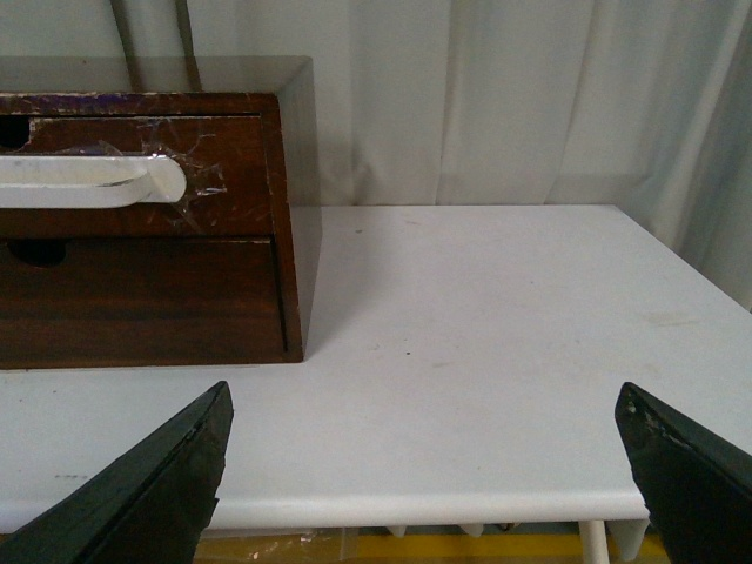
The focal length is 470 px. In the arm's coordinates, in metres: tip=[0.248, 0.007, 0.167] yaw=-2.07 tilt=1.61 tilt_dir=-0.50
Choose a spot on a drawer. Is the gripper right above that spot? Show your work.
Drawer: pixel (229, 206)
Spot straight below the gripper: below the picture
Error right in the picture ≈ -0.108 m
Error up in the picture ≈ 0.226 m
Picture right, in the arm's axes = (cos(yaw), sin(yaw)) = (cos(-2.07), sin(-2.07)) = (-0.479, -0.878)
Picture up, in the arm's axes = (-sin(yaw), cos(yaw)) = (0.878, -0.479)
Move = error right * picture right + error up * picture up = -0.108 * (-0.479, -0.878) + 0.226 * (0.878, -0.479) = (0.250, -0.013) m
Target = tip + move = (0.248, 0.007) + (0.250, -0.013) = (0.498, -0.006) m
Length of the move = sqrt(0.250^2 + (-0.013)^2) = 0.250 m
Lined up (within 0.02 m)? 0.250 >= 0.02, so no
